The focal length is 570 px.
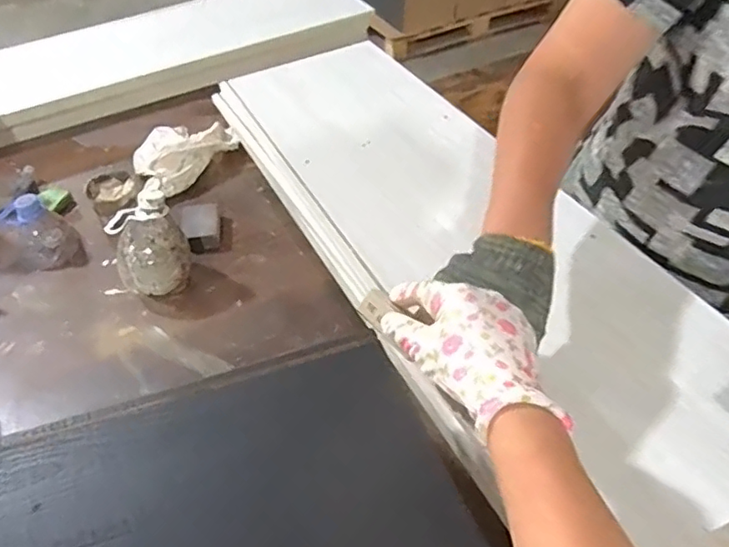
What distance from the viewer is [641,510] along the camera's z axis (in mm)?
489

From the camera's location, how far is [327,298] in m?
0.708

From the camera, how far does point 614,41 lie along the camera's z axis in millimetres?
590

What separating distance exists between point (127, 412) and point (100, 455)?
3.9 centimetres

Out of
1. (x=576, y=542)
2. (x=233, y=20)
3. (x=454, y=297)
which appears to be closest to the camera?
(x=576, y=542)

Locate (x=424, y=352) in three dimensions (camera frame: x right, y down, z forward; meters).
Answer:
(0.039, 0.054, 0.405)

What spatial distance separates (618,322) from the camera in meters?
0.610

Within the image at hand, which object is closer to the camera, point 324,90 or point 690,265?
point 690,265

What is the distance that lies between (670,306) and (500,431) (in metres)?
0.353

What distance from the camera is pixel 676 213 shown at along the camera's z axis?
644mm

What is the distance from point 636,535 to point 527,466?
8.73 inches

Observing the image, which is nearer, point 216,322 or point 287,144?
point 216,322

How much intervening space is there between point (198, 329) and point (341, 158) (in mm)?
309

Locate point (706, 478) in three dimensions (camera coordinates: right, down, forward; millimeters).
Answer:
(267, 164, 502)

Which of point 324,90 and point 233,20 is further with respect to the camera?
point 233,20

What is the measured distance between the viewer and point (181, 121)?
0.999 metres

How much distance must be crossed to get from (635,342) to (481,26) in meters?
2.456

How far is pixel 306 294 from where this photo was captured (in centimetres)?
71.6

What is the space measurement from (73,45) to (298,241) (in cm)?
72.1

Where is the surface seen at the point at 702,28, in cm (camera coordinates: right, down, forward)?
(29.5, -21.8, 56.4)

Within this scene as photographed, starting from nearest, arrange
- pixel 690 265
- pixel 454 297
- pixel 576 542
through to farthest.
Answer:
pixel 576 542
pixel 454 297
pixel 690 265

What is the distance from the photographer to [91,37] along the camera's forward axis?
3.648 ft

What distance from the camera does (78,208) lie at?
83.1 cm
